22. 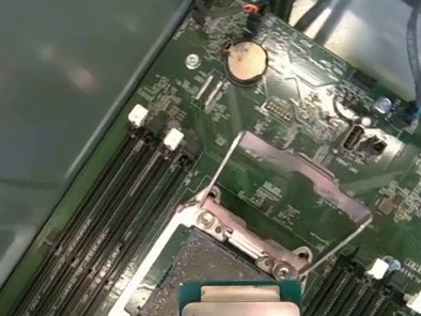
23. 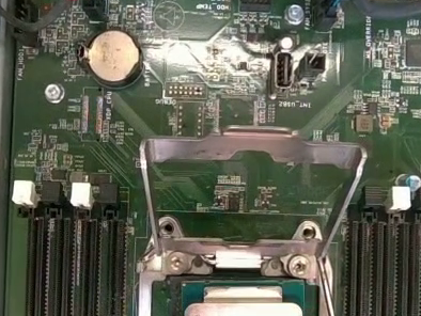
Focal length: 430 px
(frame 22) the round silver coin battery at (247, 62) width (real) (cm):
2
